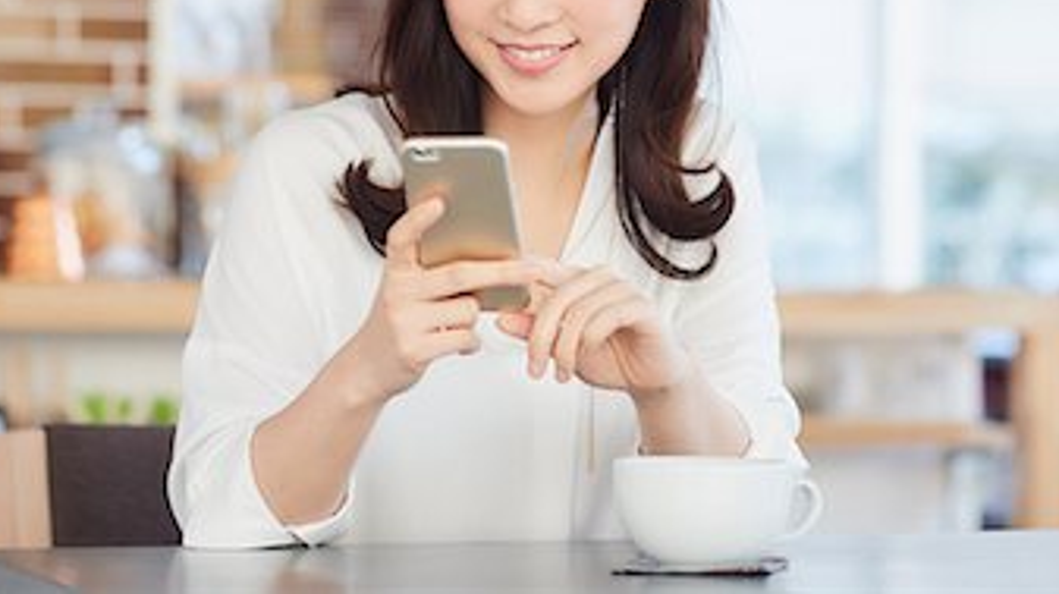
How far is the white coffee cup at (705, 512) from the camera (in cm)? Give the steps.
Edges: (615, 500), (823, 504)
Actual size ~ 10.7 cm
Apparent size = sqrt((823 - 615)**2 + (504 - 500)**2) = 208 px
Focal length ~ 4000 px
Depth = focal length * actual size / apparent size = 4000 * 10.7 / 208 = 205.8 cm
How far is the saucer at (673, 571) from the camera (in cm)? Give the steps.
Edges: (616, 566), (787, 566)
Actual size ~ 8.8 cm
Apparent size = 787 - 616 = 171 px
Depth = focal length * actual size / apparent size = 4000 * 8.8 / 171 = 205.8 cm
